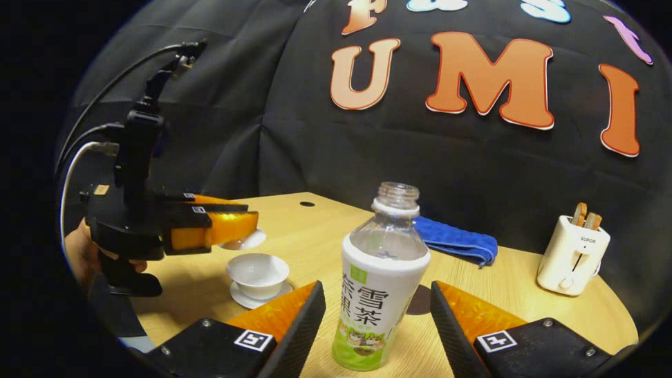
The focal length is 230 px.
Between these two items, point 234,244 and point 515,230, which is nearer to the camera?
point 234,244

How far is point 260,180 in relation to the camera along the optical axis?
1.025 metres

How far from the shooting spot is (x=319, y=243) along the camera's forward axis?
1.452 ft

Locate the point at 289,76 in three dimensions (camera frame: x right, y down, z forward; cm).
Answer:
(-23.8, -57.7, 88.7)

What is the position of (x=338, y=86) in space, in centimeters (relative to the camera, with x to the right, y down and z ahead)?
(-0.6, -41.5, 71.8)

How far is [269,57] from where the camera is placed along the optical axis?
881 millimetres

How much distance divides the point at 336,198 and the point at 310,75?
0.581m

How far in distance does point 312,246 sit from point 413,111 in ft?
1.502

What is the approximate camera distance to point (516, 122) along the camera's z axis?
352 millimetres

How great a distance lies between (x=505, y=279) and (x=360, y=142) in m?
0.574

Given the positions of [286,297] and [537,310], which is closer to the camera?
[286,297]

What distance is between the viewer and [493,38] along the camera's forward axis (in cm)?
34.2

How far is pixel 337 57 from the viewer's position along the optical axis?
2.359 ft

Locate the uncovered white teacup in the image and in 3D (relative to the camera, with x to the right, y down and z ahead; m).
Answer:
(258, 272), at (-0.100, 0.114, 0.245)

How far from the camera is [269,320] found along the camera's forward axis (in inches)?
3.73

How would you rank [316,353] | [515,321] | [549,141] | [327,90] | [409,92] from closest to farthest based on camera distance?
[515,321]
[316,353]
[549,141]
[409,92]
[327,90]

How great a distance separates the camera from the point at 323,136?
0.783 m

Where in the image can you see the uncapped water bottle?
(381, 281)

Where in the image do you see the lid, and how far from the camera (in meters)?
[244, 240], 0.220 meters

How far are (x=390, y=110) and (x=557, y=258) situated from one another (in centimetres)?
58.7
